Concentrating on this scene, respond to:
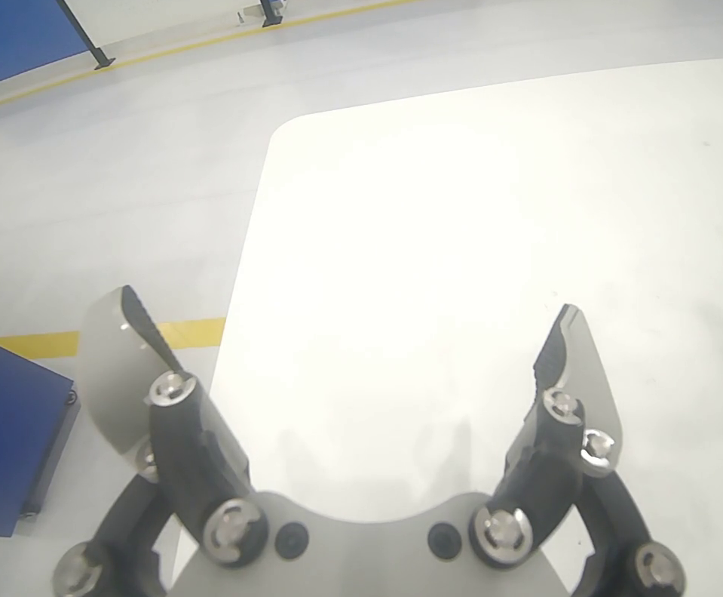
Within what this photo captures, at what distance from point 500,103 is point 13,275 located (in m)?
2.06

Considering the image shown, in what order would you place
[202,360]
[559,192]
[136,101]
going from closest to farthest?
[559,192] < [202,360] < [136,101]

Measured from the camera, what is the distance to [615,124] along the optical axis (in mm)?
407

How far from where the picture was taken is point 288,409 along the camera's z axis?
294 millimetres

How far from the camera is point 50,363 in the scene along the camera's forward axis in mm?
1263

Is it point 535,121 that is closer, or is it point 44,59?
point 535,121

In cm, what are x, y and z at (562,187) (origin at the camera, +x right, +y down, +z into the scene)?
(21.2, -11.7, 36.7)

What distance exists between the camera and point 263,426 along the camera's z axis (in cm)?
29.0

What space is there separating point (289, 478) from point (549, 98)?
535 mm

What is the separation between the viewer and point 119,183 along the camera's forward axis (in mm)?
1797

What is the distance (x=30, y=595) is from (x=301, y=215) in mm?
1303

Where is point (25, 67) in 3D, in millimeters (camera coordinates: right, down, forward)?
(-2874, -1959, 2889)

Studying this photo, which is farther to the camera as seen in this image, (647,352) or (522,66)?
(522,66)

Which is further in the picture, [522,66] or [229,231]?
[522,66]

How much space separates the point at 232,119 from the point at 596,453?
7.300 feet

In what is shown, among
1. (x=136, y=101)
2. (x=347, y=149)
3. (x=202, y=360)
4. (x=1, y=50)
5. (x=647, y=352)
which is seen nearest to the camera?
(x=647, y=352)

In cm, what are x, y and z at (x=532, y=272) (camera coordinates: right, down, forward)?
(15.4, -2.4, 31.8)

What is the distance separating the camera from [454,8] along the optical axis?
2.20 m

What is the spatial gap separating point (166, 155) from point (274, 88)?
70.4 cm

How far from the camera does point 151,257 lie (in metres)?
1.46

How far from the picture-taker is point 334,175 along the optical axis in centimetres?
44.7

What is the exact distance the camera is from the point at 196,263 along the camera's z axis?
139.0cm

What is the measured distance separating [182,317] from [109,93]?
2244 mm
